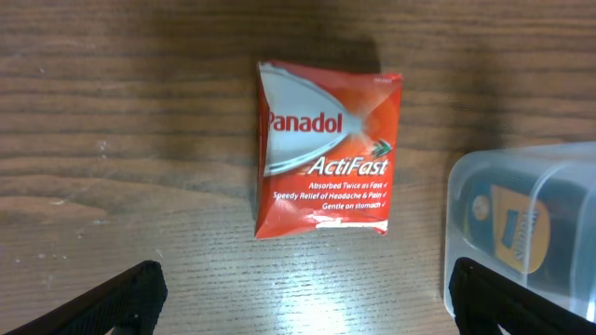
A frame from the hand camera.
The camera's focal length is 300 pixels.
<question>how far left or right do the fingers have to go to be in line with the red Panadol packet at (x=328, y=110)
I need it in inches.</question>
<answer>For the red Panadol packet at (x=328, y=110): 0.5 in to the right.</answer>
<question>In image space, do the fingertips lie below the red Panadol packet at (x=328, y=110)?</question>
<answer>Yes.</answer>
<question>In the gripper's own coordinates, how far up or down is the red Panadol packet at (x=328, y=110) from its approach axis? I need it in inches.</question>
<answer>For the arm to point straight at the red Panadol packet at (x=328, y=110), its up/down shift in the gripper frame is 1.4 in up.</answer>
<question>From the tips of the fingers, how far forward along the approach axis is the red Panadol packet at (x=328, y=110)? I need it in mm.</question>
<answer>The red Panadol packet at (x=328, y=110): 65 mm.</answer>
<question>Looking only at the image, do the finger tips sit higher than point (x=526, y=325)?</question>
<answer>Yes.</answer>
